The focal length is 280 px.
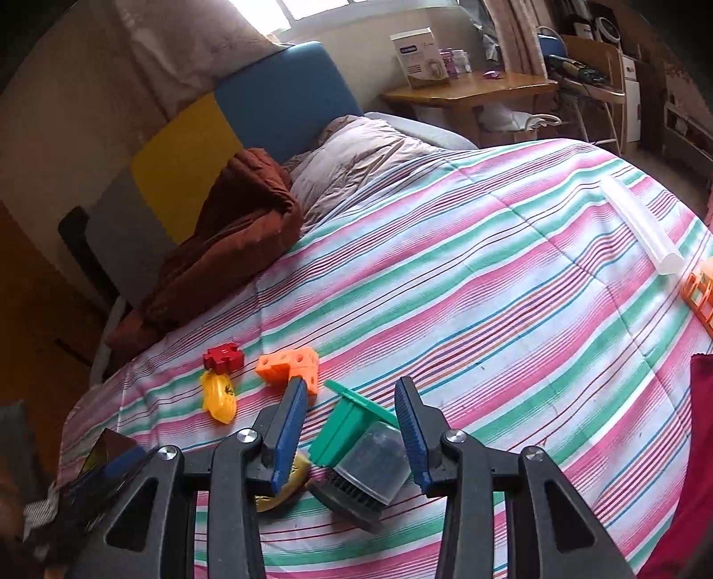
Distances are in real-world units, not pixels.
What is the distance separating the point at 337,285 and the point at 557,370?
0.773ft

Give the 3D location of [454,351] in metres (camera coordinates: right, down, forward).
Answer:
(0.084, 0.032, 0.209)

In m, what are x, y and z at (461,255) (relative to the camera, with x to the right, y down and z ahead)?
(0.113, -0.056, 0.260)

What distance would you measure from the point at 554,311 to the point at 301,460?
24.0cm

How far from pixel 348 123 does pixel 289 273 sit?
0.565 m

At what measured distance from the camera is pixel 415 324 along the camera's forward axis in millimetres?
238

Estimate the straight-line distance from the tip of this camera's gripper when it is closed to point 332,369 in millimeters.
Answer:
118

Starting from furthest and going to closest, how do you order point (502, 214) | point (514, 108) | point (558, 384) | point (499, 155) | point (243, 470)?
1. point (514, 108)
2. point (499, 155)
3. point (502, 214)
4. point (558, 384)
5. point (243, 470)

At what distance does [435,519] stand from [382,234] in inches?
11.74

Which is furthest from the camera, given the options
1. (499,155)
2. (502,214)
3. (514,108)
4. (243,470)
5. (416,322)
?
(514,108)

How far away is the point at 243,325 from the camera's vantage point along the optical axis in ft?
1.081

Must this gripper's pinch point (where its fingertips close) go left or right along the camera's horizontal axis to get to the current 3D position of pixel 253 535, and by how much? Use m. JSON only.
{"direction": "left", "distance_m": 0.023}

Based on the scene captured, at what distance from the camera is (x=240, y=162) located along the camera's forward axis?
41.4 centimetres

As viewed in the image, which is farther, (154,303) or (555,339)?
(154,303)

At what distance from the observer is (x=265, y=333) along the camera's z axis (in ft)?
0.998

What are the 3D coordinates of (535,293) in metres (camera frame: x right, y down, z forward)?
(0.164, -0.015, 0.202)

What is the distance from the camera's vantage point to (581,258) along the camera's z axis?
19.4cm

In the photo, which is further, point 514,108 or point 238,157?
point 514,108

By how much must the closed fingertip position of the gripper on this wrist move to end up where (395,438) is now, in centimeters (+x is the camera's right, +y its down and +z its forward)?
(2.6, 4.1, 2.3)

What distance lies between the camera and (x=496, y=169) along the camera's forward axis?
1.038 ft

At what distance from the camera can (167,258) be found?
0.573 metres

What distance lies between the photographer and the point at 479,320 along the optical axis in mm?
214

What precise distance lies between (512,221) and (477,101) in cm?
56.2

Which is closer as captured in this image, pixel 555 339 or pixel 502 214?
pixel 555 339

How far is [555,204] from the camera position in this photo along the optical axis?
0.798 ft

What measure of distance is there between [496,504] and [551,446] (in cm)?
5.4

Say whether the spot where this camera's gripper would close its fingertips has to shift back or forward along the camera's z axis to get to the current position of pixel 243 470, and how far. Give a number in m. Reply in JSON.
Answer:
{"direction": "back", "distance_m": 0.066}
